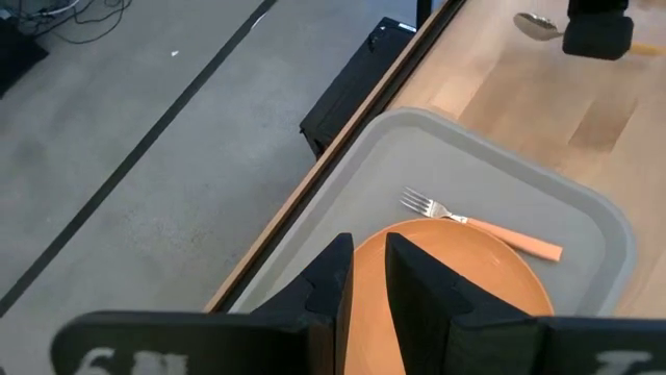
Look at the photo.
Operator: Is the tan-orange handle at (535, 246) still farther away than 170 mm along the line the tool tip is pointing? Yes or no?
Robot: Yes
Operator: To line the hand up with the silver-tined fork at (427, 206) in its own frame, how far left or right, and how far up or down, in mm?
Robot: Right by 113 mm and down by 122 mm
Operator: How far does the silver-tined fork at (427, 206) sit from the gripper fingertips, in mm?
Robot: 371 mm
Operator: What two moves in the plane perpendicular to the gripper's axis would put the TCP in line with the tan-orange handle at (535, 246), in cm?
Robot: Right by 23.3 cm and down by 14.7 cm
